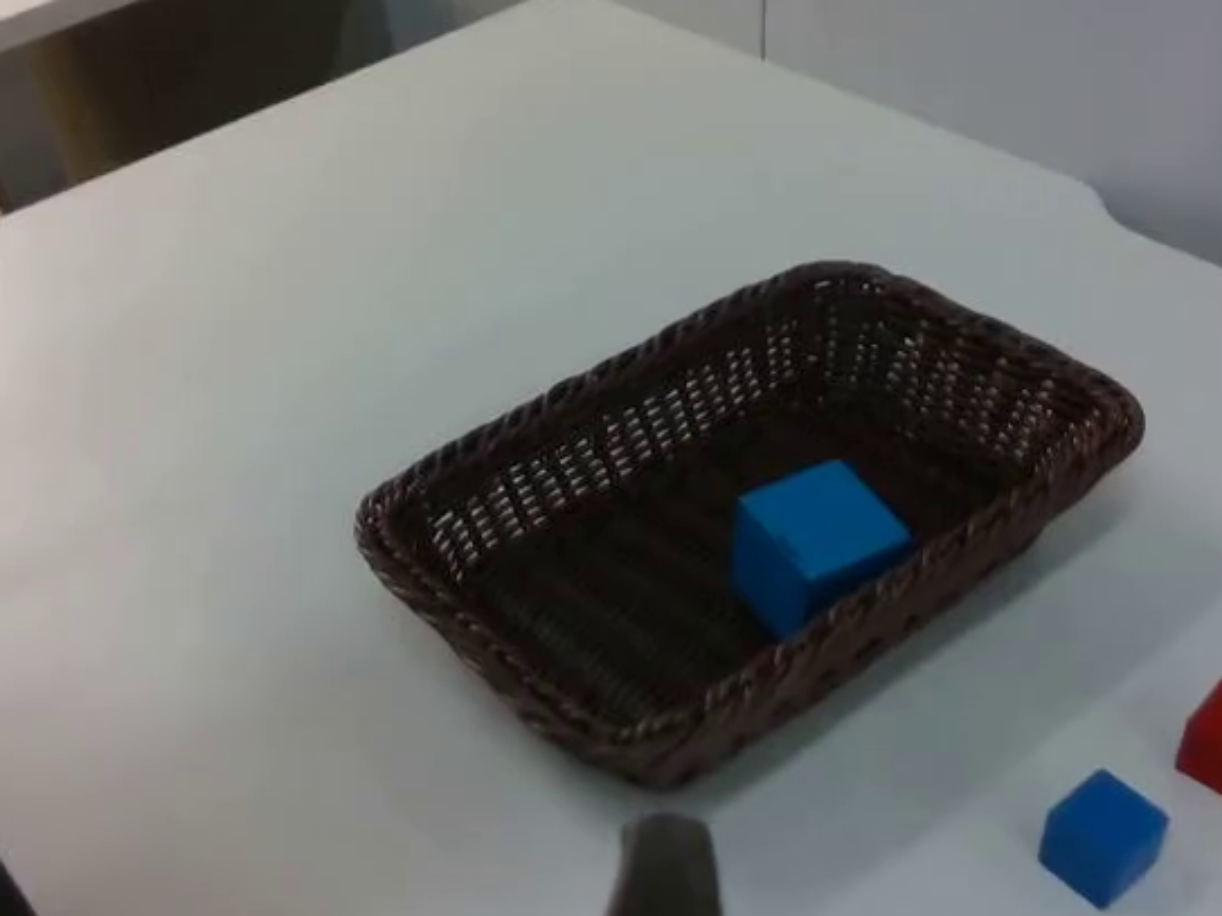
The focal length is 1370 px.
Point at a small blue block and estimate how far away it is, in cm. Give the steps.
Pixel: (1103, 836)
Opposite edges: (1067, 881), (1136, 792)
Size in the image = √((1136 - 1067)² + (881 - 792)²) = 113 px
Physical size ≈ 4.0 cm
Distance = focal length × physical size / size in the image = 1370 × 4.0 / 113 = 48.5 cm
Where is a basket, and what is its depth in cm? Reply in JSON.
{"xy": [559, 539], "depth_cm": 64.2}
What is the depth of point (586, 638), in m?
0.595
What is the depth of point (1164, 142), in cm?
78.9
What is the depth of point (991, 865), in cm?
50.6
